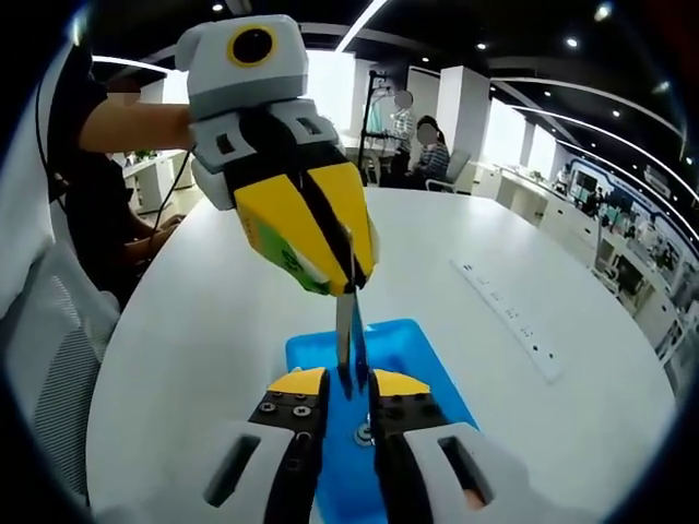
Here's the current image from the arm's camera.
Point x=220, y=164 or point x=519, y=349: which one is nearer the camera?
Point x=220, y=164.
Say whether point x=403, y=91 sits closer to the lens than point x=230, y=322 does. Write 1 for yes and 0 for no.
0
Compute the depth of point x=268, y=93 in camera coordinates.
Approx. 0.102 m.
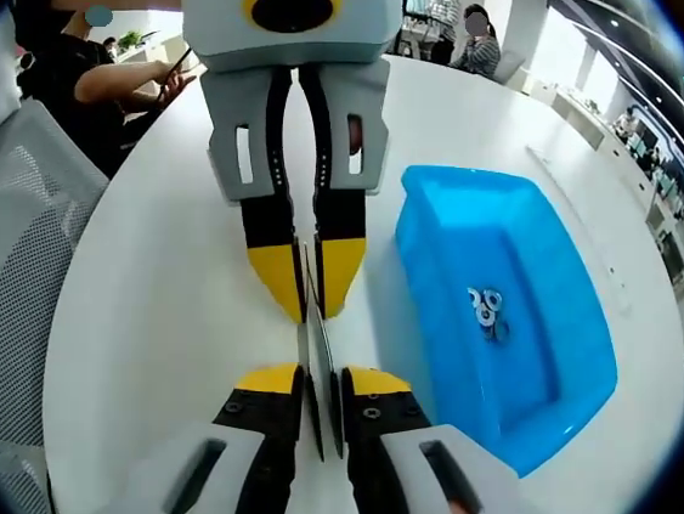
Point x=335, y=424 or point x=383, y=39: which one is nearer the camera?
Point x=383, y=39.
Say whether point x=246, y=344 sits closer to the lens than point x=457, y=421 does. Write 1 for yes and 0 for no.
0
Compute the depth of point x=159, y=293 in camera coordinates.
Approx. 0.132 m.
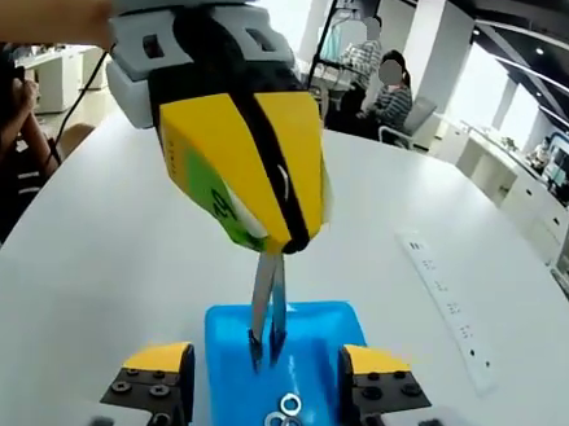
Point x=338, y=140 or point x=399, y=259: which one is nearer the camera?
Point x=399, y=259.
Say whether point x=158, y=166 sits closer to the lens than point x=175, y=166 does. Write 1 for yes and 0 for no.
0
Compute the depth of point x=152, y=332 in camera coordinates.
Approx. 0.202 m.
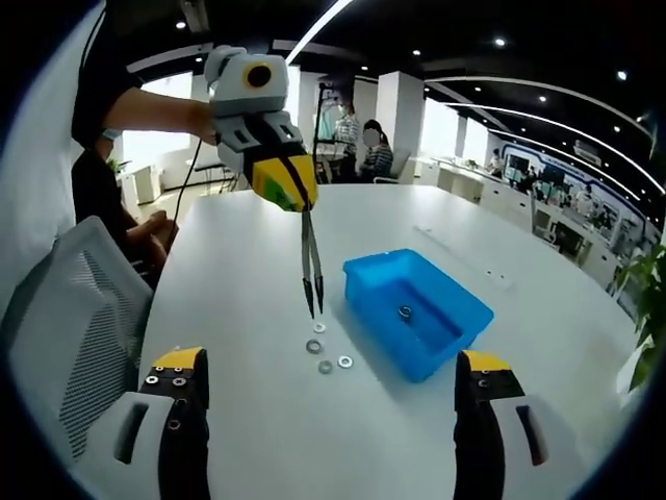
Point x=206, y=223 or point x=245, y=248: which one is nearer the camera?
Point x=245, y=248.
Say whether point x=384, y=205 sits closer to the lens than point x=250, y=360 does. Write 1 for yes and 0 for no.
0
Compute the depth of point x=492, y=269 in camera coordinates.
Approx. 0.385 m.
